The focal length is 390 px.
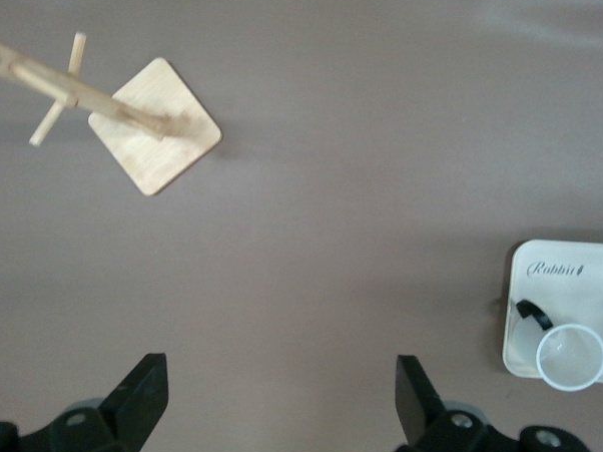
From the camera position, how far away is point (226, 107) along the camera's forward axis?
24.43 inches

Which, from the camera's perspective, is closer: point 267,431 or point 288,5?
point 288,5

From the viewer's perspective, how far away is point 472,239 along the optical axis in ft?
2.010

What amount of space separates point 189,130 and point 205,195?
106 mm

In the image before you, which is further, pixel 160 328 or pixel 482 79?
pixel 160 328

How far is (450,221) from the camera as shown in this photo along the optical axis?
0.613 m

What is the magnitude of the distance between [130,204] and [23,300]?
252 mm

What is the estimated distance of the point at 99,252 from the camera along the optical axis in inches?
25.51

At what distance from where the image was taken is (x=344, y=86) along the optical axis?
60.8 cm

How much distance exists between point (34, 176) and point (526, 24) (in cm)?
82.1

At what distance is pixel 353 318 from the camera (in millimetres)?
631

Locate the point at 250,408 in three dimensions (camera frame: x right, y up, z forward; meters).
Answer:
(-0.085, -0.308, 0.650)

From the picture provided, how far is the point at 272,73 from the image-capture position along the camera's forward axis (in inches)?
24.13

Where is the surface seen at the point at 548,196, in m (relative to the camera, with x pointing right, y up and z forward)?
(0.388, 0.046, 0.602)

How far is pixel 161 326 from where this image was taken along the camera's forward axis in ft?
2.131

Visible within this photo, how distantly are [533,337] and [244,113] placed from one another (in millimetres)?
553

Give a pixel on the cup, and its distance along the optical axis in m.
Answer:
(571, 356), 0.582 m
